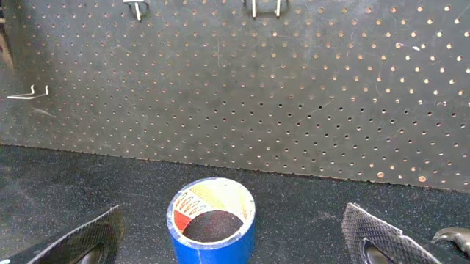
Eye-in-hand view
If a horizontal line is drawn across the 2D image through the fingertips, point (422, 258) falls below it.
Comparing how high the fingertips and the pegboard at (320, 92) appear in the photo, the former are lower.
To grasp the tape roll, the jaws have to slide left.
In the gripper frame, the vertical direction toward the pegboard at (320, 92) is down.
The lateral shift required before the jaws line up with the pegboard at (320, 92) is 10.7 centimetres right.
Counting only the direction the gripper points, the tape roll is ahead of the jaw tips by 14.7 centimetres.
